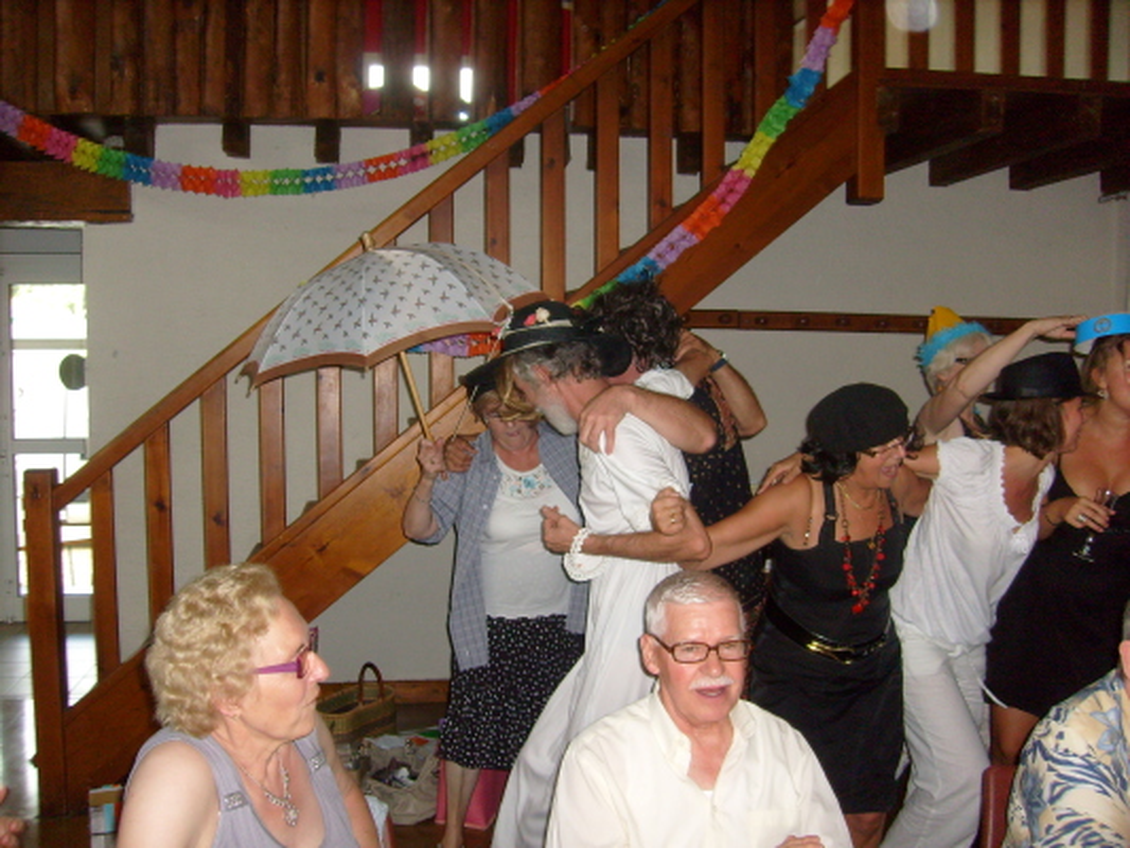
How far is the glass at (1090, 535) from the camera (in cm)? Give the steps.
Edges: (1115, 496), (1081, 560)
Actual span ≈ 18.6 cm
Span in the image = √((1115 - 1081)² + (560 - 496)²) = 72 px
Focal length ≈ 1140 px
Distance from the camera = focal length × actual span / span in the image = 1140 × 18.6 / 72 = 294.5 cm
